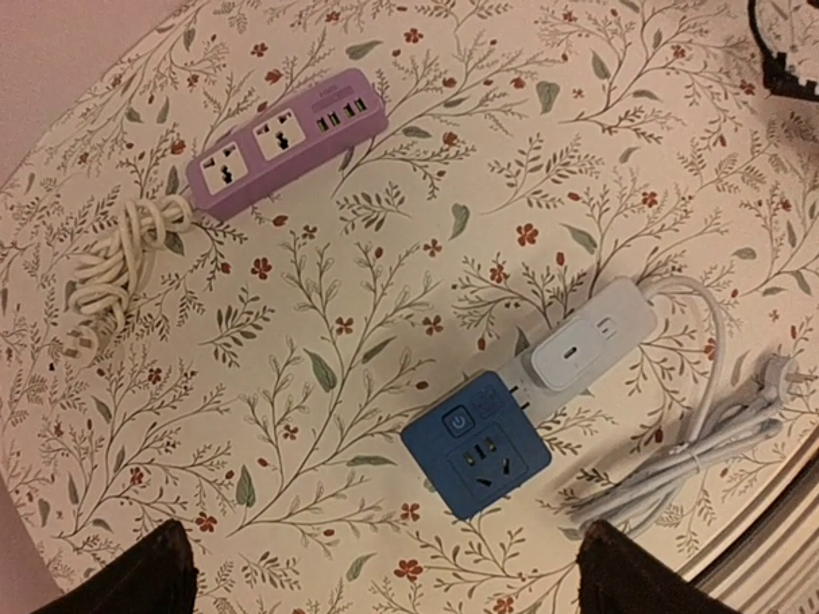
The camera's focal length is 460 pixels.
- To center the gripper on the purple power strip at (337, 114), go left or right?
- Left.
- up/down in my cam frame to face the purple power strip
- Up.
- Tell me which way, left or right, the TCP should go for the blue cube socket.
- Right.
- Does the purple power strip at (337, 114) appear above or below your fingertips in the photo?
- Above.
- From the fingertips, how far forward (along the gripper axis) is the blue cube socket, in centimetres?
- Approx. 11.2 cm.
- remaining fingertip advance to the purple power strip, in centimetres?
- Approx. 28.5 cm.
